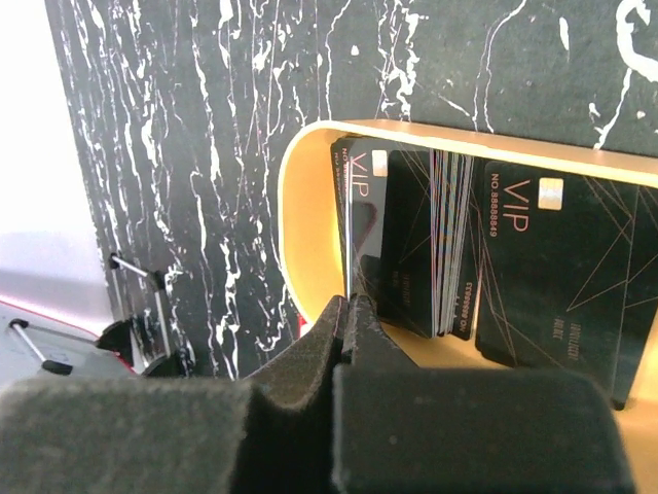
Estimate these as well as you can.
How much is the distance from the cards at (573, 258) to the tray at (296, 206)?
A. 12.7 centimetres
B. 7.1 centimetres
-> A.
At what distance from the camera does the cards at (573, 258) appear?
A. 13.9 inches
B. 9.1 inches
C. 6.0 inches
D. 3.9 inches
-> C.
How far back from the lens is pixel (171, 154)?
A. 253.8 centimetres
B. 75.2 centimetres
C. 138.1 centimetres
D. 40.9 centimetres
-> D.
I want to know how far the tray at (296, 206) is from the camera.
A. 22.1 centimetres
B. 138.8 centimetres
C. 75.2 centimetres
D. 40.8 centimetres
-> A.
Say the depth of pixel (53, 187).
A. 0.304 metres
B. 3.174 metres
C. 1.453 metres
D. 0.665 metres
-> D.
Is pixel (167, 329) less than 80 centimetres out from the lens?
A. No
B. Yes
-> B.
